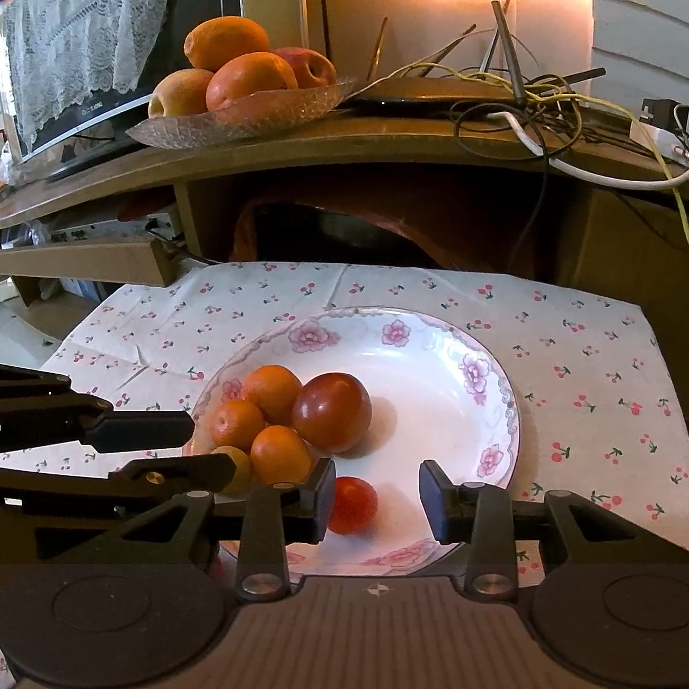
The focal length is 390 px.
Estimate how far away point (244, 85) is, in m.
0.245
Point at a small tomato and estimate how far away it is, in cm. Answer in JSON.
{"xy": [352, 504], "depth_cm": 17.1}
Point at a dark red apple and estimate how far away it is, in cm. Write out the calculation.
Location: (331, 411)
Edges: (306, 441), (361, 383)
Size in pixels = sqrt((361 - 306)^2 + (441 - 383)^2) = 80 px
Actual size: about 4.2 cm
Depth = focal length * actual size / size in pixels = 390 * 4.2 / 80 = 20.5 cm
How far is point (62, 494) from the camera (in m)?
0.081
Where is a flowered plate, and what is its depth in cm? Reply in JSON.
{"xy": [489, 381], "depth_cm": 21.3}
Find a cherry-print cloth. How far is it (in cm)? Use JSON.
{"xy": [590, 370], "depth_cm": 25.2}
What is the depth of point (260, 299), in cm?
34.2
